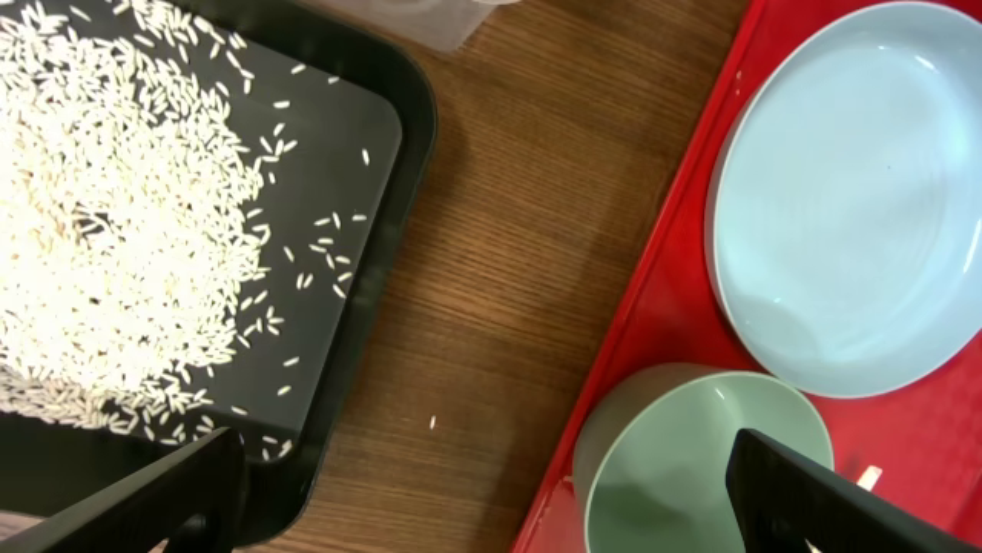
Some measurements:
Up-down offset from the TCP line to the shallow black rectangular tray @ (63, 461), per the wrist camera (centimetres)?
=> 7.2 cm down
Fingertips to the bowl @ (655, 438): how far (centimetres)?
=> 18.2 cm
Tell me whether the jaws would still fall short of the shallow black rectangular tray once pushed 5 cm along their axis. Write 1 for yes and 0 for no.
=> 1
